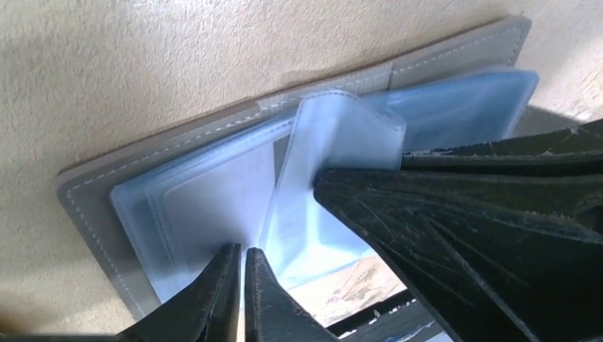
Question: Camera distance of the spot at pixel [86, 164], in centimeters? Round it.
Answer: About 10 cm from the camera.

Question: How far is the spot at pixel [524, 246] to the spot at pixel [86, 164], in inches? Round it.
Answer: Around 5 in.

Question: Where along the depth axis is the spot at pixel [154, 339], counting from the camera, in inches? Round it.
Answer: The camera is 3 in from the spot at pixel [154, 339].

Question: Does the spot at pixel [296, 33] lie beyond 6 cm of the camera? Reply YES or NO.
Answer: YES

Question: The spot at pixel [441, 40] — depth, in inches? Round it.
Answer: It's 6 in away.

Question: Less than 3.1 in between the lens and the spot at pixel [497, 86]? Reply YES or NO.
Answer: NO

